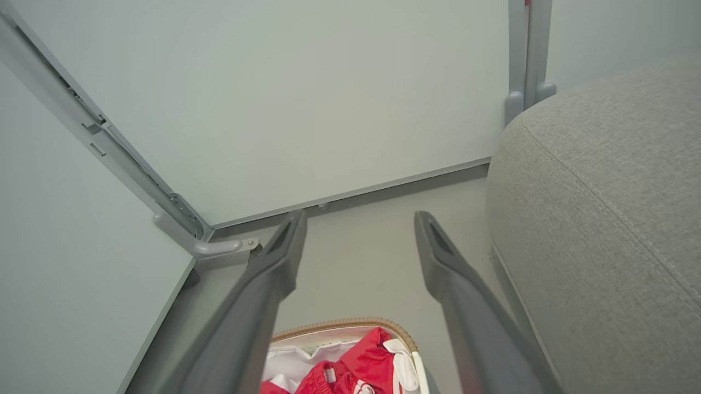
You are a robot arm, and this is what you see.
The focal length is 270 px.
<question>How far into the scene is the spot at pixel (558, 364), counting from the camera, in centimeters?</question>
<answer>The range from the camera to the spot at pixel (558, 364) is 26.9cm.</answer>
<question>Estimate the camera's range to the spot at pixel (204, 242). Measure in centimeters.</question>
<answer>In camera coordinates, the spot at pixel (204, 242) has a depth of 73.0cm.</answer>
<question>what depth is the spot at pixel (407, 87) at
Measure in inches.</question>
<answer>The z-distance from the camera to the spot at pixel (407, 87) is 22.1in.</answer>
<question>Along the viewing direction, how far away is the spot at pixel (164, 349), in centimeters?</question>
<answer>In this image, the depth of the spot at pixel (164, 349) is roughly 62.5cm.</answer>
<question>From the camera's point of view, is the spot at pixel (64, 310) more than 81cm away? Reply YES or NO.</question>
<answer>NO</answer>
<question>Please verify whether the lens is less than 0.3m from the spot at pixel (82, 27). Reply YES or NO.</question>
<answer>NO</answer>
